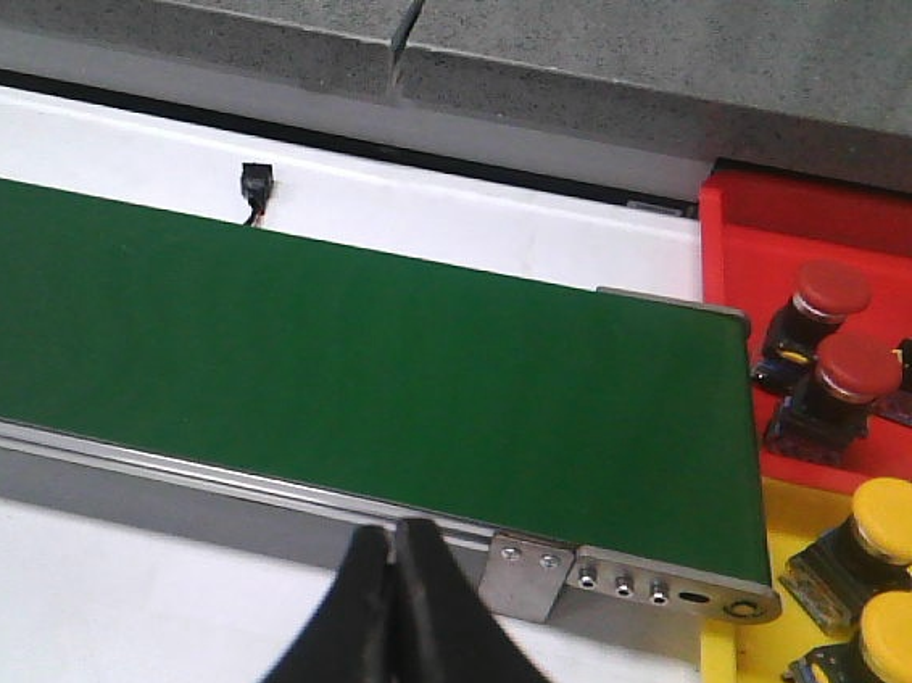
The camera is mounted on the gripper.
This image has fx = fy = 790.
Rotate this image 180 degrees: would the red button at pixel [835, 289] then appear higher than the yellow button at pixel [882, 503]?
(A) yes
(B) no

B

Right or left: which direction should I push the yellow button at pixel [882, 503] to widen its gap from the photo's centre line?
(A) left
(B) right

B

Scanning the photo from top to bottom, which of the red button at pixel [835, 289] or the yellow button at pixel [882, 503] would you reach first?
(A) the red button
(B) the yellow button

A

